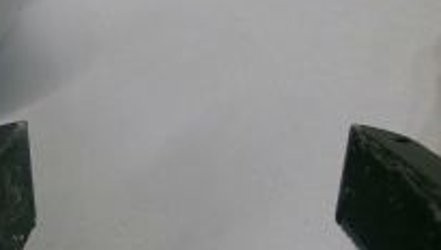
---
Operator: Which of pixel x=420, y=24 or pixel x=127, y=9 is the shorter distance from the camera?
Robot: Pixel x=127, y=9.
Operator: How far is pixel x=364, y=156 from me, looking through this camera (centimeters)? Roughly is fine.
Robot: Approximately 10 centimetres.
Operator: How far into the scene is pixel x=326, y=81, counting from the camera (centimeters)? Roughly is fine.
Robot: Approximately 23 centimetres.
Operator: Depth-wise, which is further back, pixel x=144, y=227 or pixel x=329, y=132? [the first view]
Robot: Pixel x=329, y=132.
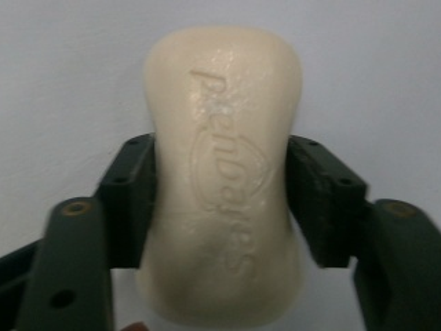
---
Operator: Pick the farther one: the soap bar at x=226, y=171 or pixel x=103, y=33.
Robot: Pixel x=103, y=33.
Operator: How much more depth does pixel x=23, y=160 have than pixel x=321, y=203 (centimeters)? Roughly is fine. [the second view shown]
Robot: Approximately 3 centimetres.
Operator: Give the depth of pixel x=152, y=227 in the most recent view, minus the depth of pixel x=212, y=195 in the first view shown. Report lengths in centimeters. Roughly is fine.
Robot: -9 centimetres.
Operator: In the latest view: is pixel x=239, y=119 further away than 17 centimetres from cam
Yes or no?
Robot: No.
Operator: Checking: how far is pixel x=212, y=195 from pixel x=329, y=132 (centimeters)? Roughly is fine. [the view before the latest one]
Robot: Approximately 6 centimetres.
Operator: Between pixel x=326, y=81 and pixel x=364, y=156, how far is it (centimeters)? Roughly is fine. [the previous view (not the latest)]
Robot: Approximately 13 centimetres.
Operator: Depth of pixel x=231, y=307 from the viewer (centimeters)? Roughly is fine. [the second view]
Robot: Approximately 8 centimetres.
